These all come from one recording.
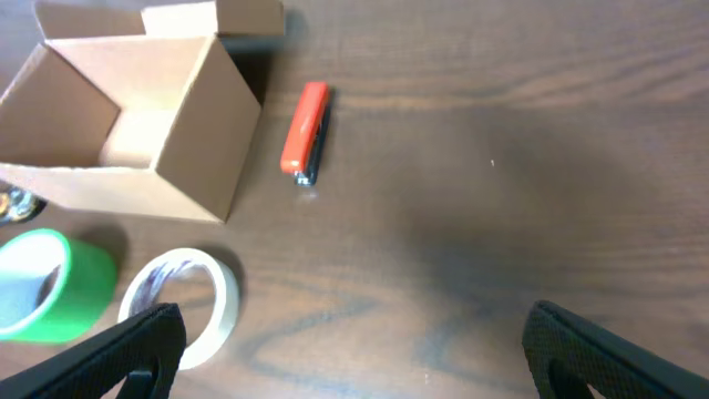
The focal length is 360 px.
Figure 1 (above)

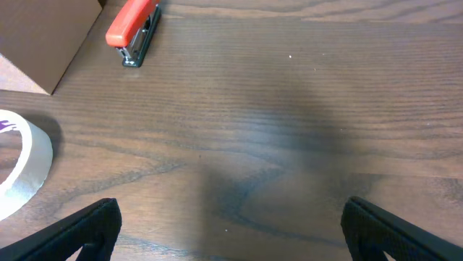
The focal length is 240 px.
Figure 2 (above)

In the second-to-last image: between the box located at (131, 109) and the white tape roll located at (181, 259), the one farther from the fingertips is the box.
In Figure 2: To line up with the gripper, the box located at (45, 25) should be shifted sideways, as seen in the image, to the right.
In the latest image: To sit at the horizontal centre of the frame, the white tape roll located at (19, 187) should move right.
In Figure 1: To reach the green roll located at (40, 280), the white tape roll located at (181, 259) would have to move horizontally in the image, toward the left.
